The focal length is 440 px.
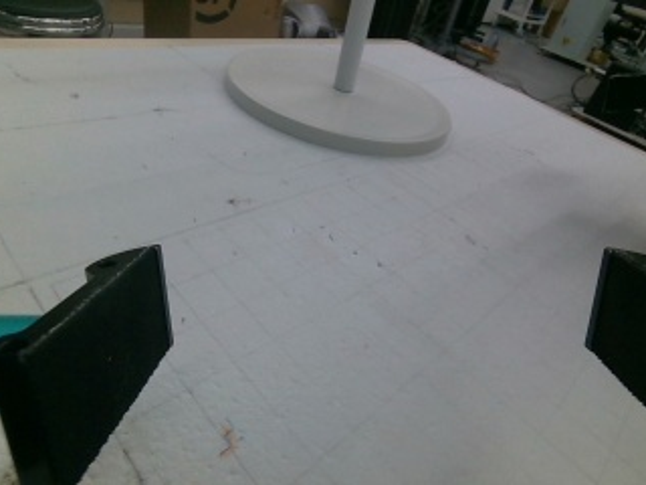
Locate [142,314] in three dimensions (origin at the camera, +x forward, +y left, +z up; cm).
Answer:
(8.1, 3.3, -1.3)

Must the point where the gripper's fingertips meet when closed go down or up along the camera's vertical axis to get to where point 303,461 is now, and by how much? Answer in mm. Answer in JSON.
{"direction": "down", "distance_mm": 65}

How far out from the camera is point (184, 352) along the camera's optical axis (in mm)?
164

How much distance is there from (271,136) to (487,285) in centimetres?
18.4

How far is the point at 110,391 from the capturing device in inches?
2.74

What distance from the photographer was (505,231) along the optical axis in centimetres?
29.0

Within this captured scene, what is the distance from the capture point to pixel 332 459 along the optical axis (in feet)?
0.473

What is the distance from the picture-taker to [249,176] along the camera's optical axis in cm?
27.1

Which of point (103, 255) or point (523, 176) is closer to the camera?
point (103, 255)

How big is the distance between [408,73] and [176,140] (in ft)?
1.178

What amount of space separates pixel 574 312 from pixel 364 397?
14.3cm

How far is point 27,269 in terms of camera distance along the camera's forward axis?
179 mm

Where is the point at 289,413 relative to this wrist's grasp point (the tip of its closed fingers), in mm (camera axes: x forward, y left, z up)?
(42, 25, -54)

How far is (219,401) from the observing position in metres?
0.152

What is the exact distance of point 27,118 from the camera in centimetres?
26.9

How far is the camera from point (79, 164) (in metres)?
0.243

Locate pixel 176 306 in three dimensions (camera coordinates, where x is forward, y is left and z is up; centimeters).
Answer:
(18.0, 6.0, -2.6)

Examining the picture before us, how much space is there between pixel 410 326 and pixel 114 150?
198 millimetres

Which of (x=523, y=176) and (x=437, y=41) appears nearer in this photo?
(x=523, y=176)

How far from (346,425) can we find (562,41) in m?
4.330

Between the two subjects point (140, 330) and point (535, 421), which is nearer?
point (140, 330)

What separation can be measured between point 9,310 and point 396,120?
30.3 cm

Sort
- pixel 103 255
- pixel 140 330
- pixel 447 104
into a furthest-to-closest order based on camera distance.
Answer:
pixel 447 104
pixel 103 255
pixel 140 330

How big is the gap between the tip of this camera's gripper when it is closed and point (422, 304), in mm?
112

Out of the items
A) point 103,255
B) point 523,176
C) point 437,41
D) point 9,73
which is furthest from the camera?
point 437,41

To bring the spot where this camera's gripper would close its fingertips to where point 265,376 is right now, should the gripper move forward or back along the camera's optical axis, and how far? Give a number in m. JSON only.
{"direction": "forward", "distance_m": 0.051}

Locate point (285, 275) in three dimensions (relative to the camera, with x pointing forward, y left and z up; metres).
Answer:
(0.209, 0.018, -0.016)
